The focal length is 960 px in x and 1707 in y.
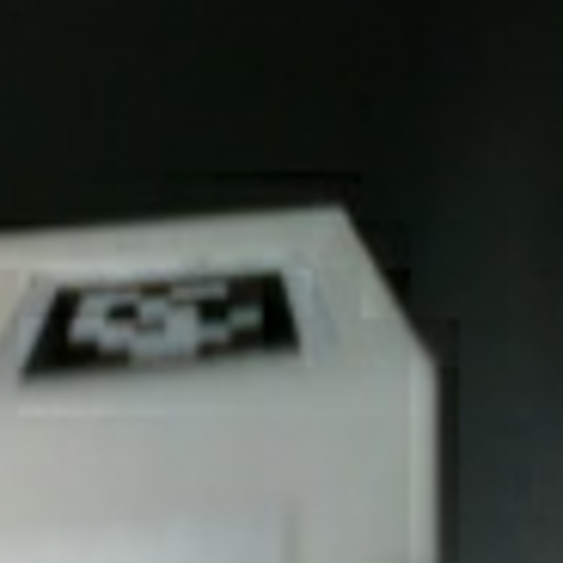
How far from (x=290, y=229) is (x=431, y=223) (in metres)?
0.016

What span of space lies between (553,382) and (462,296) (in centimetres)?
1.2

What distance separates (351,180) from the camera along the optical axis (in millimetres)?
103

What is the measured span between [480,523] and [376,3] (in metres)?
0.035

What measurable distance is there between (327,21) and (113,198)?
0.081 ft

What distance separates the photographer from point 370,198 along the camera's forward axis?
0.339 ft

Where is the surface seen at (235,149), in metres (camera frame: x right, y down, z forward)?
(-0.005, -0.008, 0.101)

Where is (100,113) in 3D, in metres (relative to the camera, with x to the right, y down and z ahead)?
(-0.019, -0.010, 0.100)

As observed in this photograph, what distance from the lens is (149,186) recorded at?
101mm

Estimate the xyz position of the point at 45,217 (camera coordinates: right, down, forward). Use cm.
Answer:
(-2.5, -0.4, 10.1)

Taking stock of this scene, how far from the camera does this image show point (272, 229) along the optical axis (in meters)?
0.100

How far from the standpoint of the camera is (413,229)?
0.341ft

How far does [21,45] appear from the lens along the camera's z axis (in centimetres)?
9.8

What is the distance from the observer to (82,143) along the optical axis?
0.100m

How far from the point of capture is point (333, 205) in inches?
4.07

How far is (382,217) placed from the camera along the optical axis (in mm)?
104
